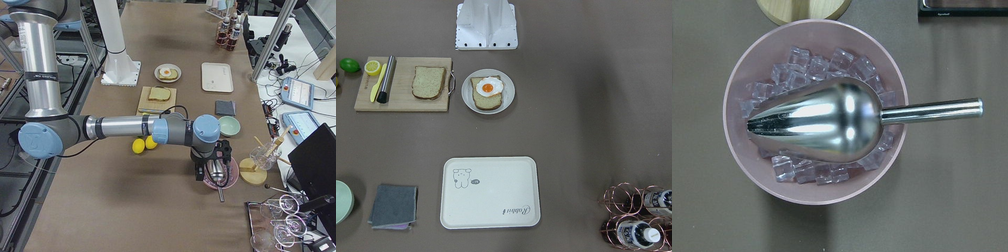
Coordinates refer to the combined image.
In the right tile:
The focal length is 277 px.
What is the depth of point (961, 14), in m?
0.38
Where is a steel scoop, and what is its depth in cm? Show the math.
Location: (818, 119)
Edge pixels: (858, 161), (869, 85)
Apparent size = √((869 − 858)² + (161 − 85)²) = 77 px
Real size ≈ 8.1 cm
Depth = focal length × real size / apparent size = 277 × 8.1 / 77 = 29.1 cm
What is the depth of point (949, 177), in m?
0.38
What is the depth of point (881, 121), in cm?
27.8
